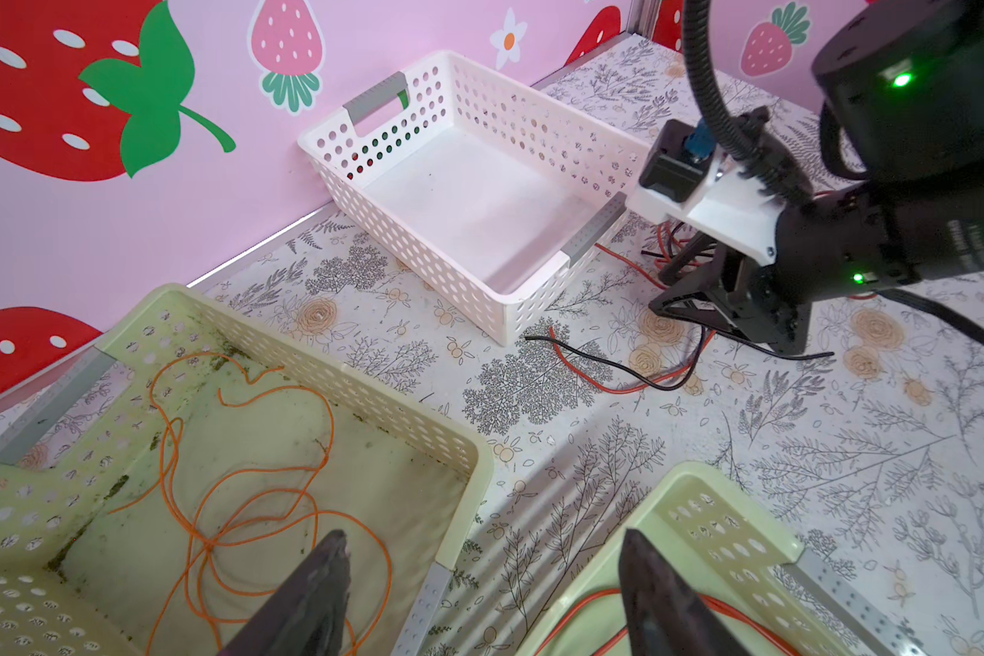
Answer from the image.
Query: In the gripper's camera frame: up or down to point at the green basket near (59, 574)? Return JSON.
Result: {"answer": "down"}
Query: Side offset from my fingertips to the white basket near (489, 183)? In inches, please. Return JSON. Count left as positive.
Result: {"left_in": -0.3}
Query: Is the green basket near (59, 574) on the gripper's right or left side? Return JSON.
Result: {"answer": "left"}
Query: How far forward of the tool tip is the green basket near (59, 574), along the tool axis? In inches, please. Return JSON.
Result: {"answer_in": 4.7}
